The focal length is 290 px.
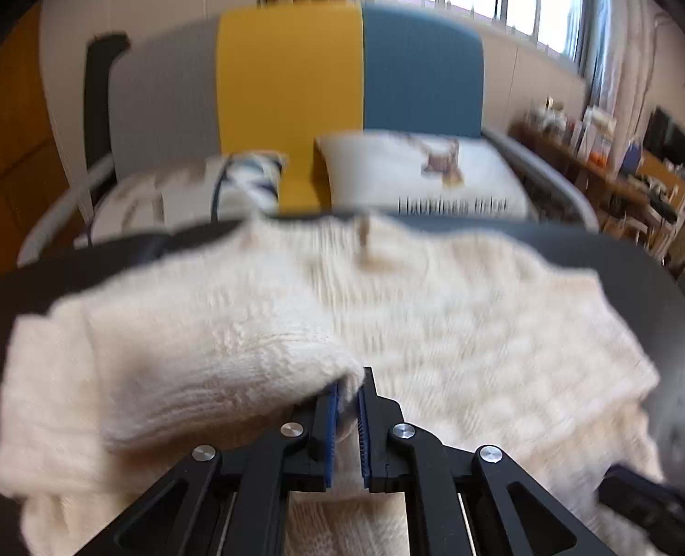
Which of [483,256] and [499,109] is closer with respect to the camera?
[483,256]

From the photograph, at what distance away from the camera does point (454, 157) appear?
0.574 m

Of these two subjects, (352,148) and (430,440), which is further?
(352,148)

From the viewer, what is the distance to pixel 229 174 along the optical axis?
52.5 cm

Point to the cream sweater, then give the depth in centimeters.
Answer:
(461, 325), 16.6 centimeters

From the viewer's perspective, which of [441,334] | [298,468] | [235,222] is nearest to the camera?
[298,468]

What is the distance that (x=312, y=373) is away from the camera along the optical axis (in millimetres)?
102

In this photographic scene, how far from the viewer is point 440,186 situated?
54.3cm

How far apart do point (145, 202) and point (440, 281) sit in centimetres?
56.6

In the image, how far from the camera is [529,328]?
164 millimetres

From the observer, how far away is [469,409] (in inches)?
4.94

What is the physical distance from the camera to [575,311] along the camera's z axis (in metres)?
0.172

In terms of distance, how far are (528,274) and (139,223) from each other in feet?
1.986

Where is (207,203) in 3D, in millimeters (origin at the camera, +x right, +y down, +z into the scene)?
(-248, -140, 470)

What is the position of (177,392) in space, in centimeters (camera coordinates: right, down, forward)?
(-6.9, 4.6, 9.6)

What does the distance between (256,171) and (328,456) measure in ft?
1.948

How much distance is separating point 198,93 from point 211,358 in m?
0.740

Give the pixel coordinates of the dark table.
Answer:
[660, 298]

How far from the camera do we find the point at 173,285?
0.163 m
